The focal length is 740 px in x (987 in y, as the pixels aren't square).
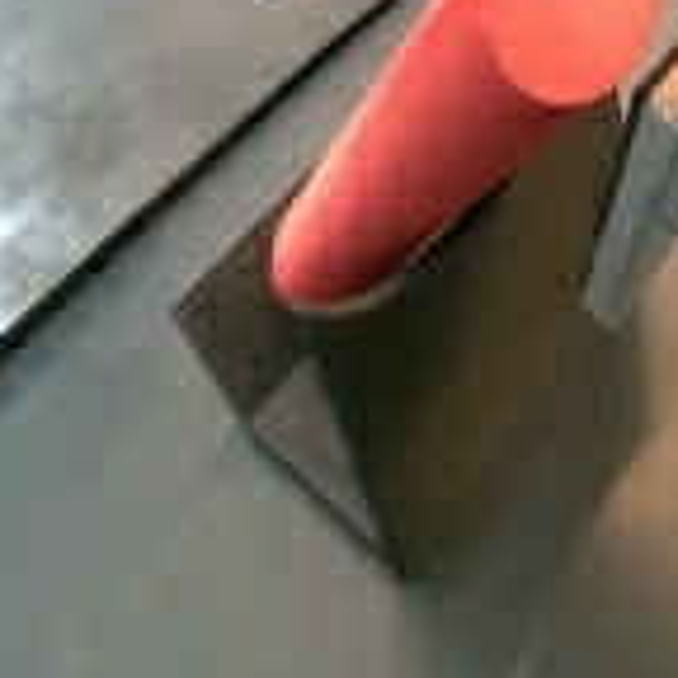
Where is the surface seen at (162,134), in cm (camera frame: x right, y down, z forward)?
(-9.2, -8.1, 38.8)

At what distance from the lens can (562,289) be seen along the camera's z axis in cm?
22.4

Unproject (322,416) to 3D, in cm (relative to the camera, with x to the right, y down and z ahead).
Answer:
(-0.5, 1.9, 24.7)

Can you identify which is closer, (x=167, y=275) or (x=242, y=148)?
(x=167, y=275)

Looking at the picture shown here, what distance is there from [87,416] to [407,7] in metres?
0.256

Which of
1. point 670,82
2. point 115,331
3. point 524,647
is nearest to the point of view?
point 670,82

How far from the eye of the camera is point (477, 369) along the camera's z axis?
205 millimetres

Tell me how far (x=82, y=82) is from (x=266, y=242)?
0.569 feet

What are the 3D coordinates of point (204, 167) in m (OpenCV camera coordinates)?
(-0.072, -0.070, 0.399)

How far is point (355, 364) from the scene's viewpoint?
174 millimetres

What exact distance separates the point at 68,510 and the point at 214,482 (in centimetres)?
6.0

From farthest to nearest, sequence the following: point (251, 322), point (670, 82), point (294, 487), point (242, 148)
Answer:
1. point (242, 148)
2. point (251, 322)
3. point (294, 487)
4. point (670, 82)

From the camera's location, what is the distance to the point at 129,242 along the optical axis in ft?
1.253

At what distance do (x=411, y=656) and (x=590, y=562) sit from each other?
0.162ft

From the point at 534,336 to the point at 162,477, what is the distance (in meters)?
0.136

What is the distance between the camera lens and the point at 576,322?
0.233 meters

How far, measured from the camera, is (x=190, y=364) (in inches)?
11.94

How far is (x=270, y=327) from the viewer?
0.266m

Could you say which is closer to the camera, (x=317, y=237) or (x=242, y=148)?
(x=317, y=237)

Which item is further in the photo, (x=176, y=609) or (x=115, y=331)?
(x=115, y=331)

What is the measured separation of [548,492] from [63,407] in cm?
20.6

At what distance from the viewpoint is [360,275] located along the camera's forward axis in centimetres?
21.4

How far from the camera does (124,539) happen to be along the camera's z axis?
0.259 meters
